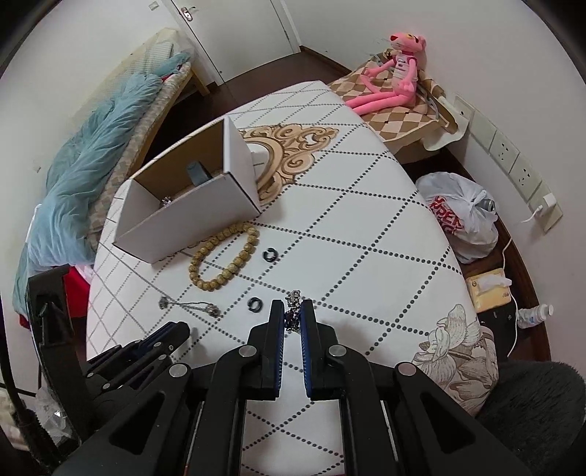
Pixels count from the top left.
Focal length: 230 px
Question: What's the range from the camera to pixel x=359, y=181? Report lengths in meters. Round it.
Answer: Approximately 0.22m.

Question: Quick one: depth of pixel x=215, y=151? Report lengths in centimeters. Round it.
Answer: Approximately 28cm.

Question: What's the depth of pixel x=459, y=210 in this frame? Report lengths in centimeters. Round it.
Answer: Approximately 42cm.

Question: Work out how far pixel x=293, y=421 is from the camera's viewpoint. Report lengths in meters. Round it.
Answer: Approximately 0.14m.

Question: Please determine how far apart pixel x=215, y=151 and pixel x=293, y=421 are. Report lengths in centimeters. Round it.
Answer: Approximately 32cm.

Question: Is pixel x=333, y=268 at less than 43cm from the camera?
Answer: Yes.

